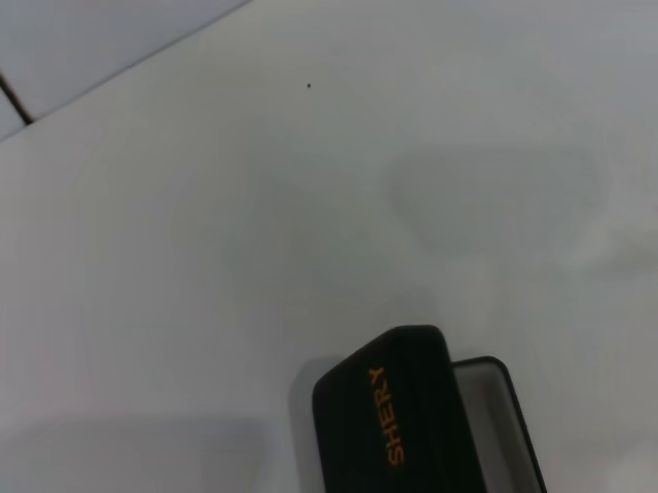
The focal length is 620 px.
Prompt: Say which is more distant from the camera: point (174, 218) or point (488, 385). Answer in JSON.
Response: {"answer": "point (174, 218)"}

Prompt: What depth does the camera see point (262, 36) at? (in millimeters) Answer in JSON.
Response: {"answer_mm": 356}

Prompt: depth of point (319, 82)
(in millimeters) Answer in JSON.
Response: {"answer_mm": 342}

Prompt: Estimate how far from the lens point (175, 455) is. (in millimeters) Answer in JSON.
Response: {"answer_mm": 256}

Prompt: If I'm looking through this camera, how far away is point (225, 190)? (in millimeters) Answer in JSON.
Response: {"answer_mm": 313}

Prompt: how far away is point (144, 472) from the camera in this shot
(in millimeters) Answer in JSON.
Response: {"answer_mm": 253}

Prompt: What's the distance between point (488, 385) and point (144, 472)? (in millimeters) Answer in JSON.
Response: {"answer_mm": 146}

